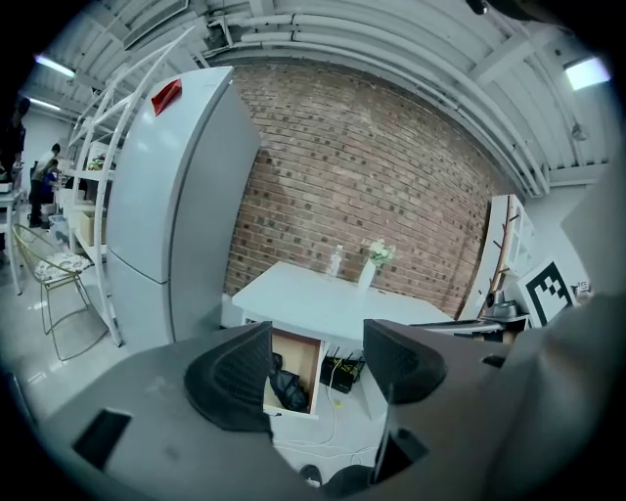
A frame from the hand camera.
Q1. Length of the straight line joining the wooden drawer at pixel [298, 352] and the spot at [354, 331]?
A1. 24.6 centimetres

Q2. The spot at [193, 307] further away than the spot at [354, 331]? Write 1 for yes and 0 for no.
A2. 1

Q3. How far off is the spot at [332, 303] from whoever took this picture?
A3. Maybe 58.1 centimetres.

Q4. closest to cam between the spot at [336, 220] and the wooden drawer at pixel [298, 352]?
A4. The wooden drawer at pixel [298, 352] is in front.

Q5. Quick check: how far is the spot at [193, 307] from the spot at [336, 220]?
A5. Around 93.5 centimetres.

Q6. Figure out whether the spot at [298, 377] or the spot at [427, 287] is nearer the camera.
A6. The spot at [298, 377], I think.

